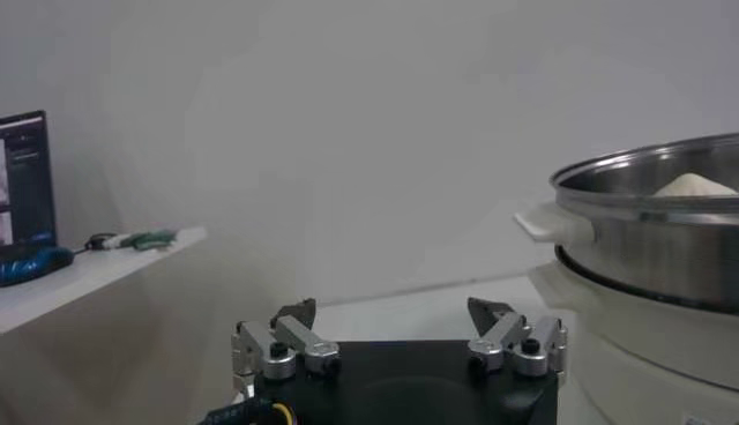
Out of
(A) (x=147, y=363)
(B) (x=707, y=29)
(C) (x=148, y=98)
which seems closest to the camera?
(B) (x=707, y=29)

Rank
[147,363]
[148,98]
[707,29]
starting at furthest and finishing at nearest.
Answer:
[147,363]
[148,98]
[707,29]

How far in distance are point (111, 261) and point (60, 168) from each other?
1.395 ft

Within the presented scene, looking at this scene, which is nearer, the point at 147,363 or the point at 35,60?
the point at 35,60

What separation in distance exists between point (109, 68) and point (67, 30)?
9.6 centimetres

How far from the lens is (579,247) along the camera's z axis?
30.8cm

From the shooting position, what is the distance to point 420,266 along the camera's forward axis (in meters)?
0.72

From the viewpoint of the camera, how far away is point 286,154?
0.70 m

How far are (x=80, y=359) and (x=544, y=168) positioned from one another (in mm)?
1038

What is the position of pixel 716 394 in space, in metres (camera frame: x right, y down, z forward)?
(0.224, 0.116, 0.245)

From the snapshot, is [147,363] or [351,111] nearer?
[351,111]

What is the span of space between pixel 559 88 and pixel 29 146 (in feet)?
2.96

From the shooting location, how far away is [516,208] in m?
0.68

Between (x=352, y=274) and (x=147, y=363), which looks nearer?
(x=352, y=274)

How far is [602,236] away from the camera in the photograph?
0.925 ft

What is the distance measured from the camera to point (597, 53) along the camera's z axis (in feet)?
2.01

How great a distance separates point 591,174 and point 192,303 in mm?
745

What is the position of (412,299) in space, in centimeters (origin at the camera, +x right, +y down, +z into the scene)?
(7.2, 15.1, 68.7)

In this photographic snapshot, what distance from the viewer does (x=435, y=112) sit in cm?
65.8

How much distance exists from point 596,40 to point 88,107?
0.91 meters

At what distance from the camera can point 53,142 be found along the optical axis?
733 mm

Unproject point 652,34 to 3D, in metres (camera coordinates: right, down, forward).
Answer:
(0.447, -0.290, 0.599)

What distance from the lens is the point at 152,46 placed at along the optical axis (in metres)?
0.68
